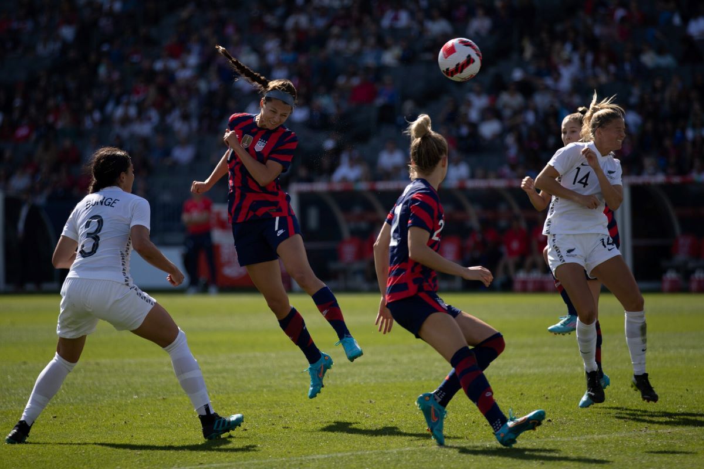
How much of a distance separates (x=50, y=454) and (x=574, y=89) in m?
36.8

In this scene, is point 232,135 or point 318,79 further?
point 318,79

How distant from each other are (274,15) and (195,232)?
18323 millimetres

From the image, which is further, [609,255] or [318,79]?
[318,79]

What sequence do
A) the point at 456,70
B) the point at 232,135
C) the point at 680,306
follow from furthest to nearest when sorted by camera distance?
the point at 680,306 > the point at 456,70 > the point at 232,135

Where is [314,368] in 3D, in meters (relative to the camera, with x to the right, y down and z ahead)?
(-0.31, 1.09, 15.02)

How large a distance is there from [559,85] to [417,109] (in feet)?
18.5

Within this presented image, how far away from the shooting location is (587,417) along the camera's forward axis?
13680 mm

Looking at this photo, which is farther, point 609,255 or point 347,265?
point 347,265

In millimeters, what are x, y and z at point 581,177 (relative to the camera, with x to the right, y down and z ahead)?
(1859, -463, 14937)

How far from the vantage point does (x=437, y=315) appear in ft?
36.8

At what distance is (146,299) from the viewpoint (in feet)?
40.7

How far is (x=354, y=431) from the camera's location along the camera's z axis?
42.3ft

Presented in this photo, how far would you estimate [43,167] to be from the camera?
192 ft

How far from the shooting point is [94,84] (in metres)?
64.7

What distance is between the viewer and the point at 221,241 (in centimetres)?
5084

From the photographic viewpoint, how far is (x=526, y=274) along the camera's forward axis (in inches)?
1788

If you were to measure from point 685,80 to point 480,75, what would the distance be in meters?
6.93

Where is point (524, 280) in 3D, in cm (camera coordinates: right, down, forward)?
(422, 113, 4519)

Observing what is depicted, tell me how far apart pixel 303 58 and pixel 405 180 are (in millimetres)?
10664

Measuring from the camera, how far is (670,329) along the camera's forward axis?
25.8 meters

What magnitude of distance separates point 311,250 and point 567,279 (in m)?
35.0

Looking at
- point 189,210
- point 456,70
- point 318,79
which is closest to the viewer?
point 456,70
